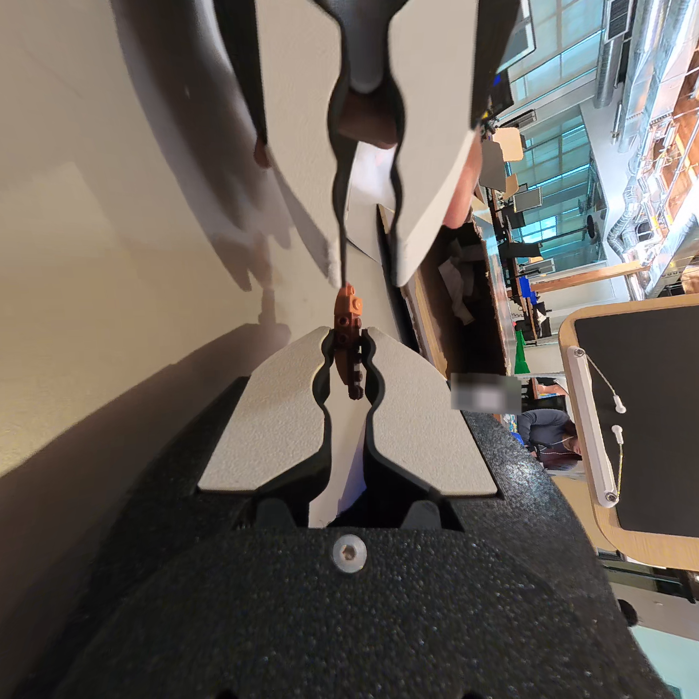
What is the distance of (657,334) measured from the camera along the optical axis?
1.350 ft

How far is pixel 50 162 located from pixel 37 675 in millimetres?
134

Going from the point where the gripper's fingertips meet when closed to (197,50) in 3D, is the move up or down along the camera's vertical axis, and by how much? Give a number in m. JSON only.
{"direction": "up", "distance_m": 0.147}

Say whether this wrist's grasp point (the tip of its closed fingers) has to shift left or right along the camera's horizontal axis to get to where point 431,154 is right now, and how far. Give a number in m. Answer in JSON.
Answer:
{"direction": "right", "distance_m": 0.028}

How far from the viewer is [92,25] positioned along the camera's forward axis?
0.114 m

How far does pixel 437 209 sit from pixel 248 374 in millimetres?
112

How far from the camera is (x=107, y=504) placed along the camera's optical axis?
0.096 metres

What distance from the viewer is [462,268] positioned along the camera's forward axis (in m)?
0.489

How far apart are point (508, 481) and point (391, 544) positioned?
0.032 m

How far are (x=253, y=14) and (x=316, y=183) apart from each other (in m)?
0.051

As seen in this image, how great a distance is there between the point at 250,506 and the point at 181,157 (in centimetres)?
15.5

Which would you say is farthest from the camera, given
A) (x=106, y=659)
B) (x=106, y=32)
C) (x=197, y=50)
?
(x=197, y=50)

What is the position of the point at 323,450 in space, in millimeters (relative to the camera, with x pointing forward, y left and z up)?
(72, 6, -25)

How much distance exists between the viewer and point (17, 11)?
96 mm

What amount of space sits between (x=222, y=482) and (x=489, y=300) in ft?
1.656

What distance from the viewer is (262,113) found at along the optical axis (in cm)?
9.8

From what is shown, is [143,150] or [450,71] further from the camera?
[143,150]

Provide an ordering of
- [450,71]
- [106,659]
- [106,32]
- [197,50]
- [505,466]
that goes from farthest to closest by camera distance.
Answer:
[197,50] > [106,32] > [450,71] > [505,466] > [106,659]

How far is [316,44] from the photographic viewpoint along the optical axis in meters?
0.093

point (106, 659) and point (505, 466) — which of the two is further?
point (505, 466)

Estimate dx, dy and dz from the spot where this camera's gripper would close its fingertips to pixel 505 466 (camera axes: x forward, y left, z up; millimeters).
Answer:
(-75, -37, -36)

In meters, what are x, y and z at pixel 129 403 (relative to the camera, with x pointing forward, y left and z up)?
(0.105, 0.079, -0.019)

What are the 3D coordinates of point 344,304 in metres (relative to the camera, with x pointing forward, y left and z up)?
(0.133, 0.002, 0.020)

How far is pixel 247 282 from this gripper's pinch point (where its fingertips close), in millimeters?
62

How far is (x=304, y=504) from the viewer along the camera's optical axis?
2.92 inches

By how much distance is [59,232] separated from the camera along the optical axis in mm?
97

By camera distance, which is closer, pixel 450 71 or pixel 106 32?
pixel 450 71
